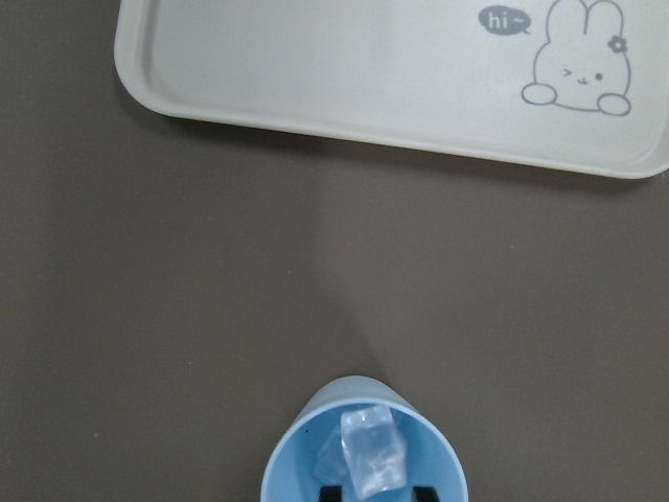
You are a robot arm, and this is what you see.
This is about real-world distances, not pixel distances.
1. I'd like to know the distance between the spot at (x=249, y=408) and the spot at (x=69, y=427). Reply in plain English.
The estimated distance from the spot at (x=69, y=427) to the spot at (x=249, y=408) is 9.8 centimeters.
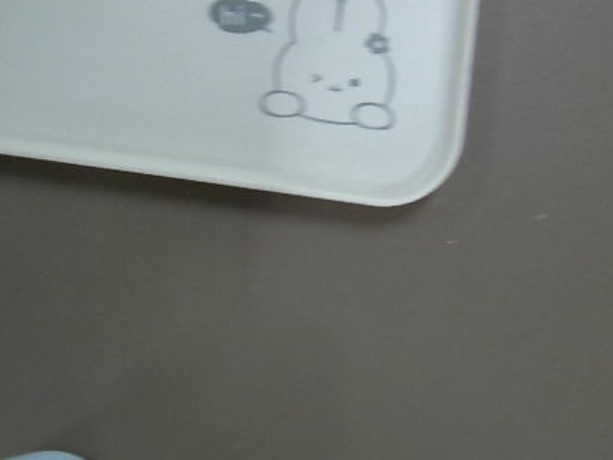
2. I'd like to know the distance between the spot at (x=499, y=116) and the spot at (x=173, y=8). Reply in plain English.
The estimated distance from the spot at (x=173, y=8) to the spot at (x=499, y=116) is 15.7 centimeters.
